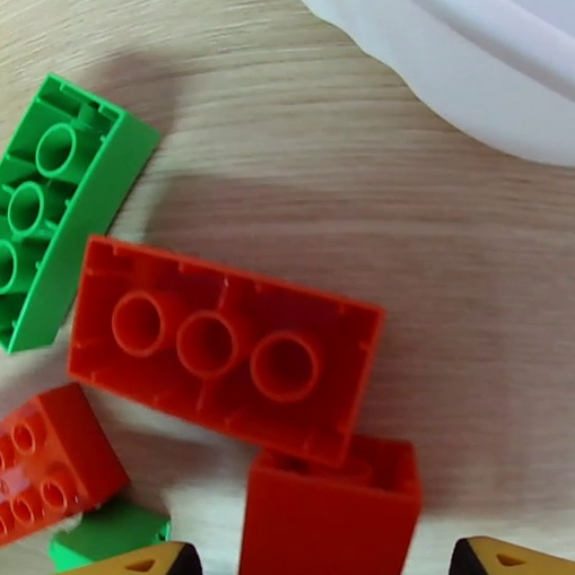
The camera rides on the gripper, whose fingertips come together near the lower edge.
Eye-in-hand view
What left-right and up-down translation of the end effector aligns it with the red brick, leaving depth alone?

Left: 0.1 cm, up: 1.1 cm.

Distance of the red brick from the lens?

8.2 cm.

